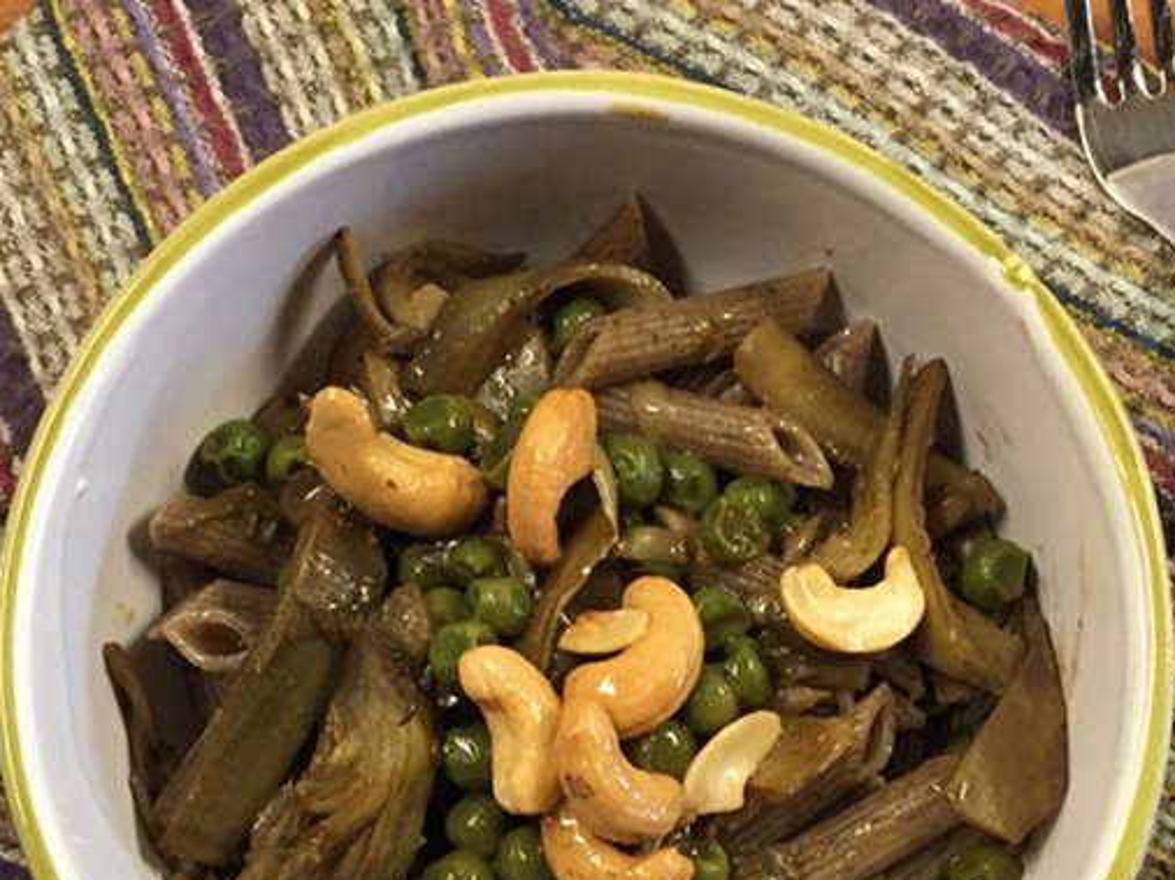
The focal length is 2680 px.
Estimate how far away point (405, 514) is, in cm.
35.5
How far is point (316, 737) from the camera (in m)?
0.360
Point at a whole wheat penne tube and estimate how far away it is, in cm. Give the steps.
Location: (688, 330)
Edge pixels: (556, 370), (832, 282)
Size in pixels = sqrt((832 - 556)^2 + (370 - 282)^2) = 290 px
Actual size: about 4.0 cm
Distance = focal length * actual size / size in pixels = 2680 * 4.0 / 290 = 37.0 cm
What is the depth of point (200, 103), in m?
0.416
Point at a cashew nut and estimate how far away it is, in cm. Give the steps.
Location: (391, 470)
Edge pixels: (307, 419), (474, 521)
Size in pixels = sqrt((474 - 307)^2 + (521 - 419)^2) = 196 px
Actual size: about 2.6 cm
Distance = focal length * actual size / size in pixels = 2680 * 2.6 / 196 = 35.6 cm
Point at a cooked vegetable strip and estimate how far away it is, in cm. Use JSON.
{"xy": [344, 823], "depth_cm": 35.0}
